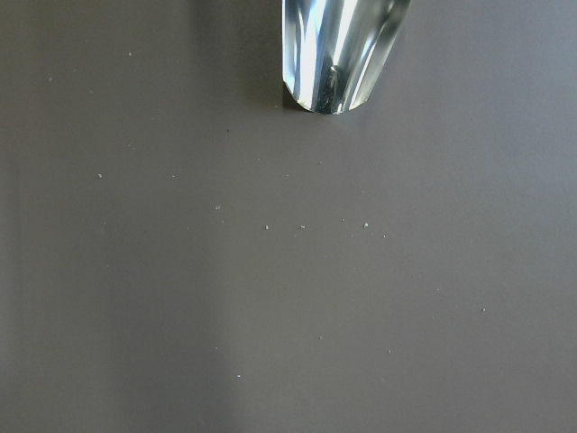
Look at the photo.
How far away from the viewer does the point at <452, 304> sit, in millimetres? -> 346
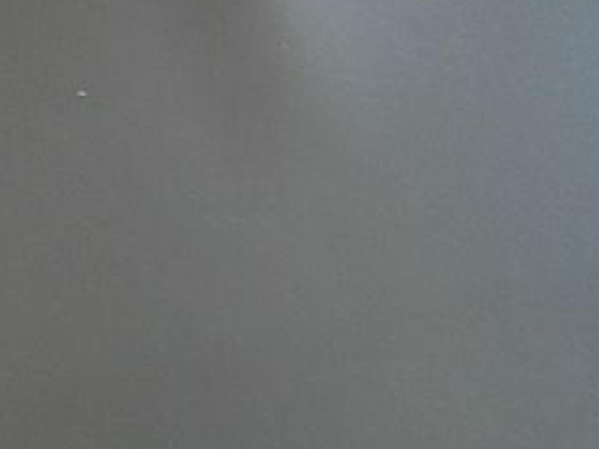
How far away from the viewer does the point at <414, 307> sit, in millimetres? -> 329
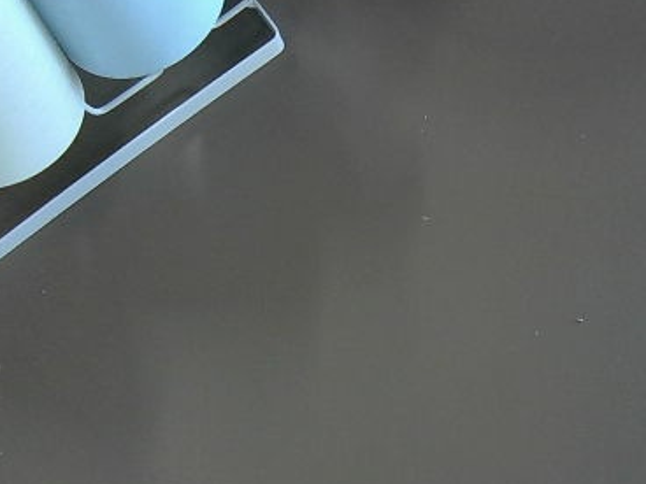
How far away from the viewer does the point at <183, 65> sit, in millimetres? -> 434
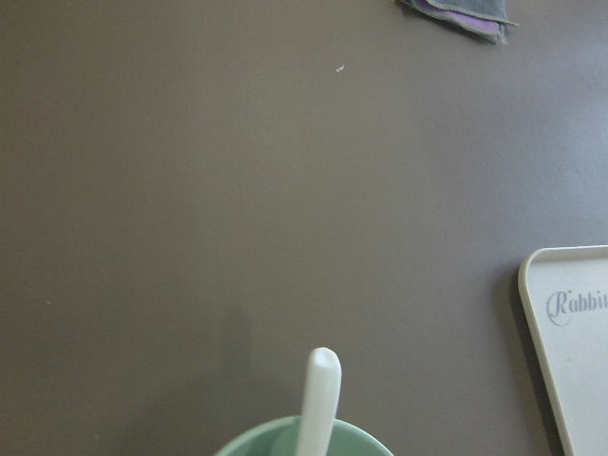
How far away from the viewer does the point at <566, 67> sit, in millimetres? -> 476
